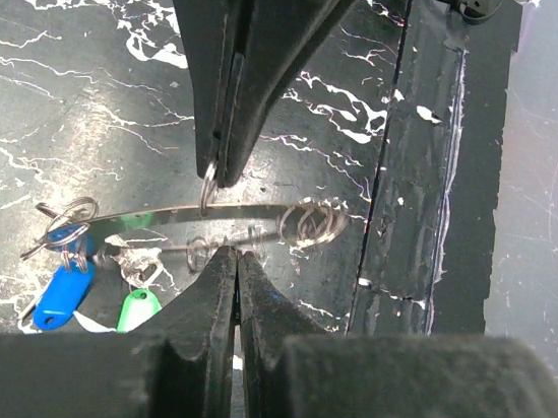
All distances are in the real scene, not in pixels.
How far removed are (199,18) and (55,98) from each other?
8.80 inches

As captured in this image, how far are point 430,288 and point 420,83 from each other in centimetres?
18.4

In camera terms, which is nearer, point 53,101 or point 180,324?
point 180,324

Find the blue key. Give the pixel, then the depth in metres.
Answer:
(63,293), 0.249 metres

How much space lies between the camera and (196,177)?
0.304 meters

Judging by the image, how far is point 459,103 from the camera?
0.416 m

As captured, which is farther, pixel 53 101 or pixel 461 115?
pixel 461 115

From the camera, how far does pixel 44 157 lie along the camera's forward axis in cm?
26.8

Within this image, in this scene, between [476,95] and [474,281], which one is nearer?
[474,281]

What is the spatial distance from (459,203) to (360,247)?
4.32 inches

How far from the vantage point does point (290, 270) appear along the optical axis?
31.5cm

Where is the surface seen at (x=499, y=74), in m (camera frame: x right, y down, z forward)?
(0.216, -0.133, 0.448)

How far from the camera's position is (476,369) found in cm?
3.4

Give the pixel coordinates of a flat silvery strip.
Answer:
(176, 214)

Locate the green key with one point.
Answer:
(138, 308)

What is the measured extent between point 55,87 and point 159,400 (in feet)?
0.970

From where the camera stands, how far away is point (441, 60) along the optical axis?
0.424m

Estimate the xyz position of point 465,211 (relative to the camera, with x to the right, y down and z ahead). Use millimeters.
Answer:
(158, 2, 388)

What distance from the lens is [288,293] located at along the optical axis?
0.311 meters

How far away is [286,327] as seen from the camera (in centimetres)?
8.1
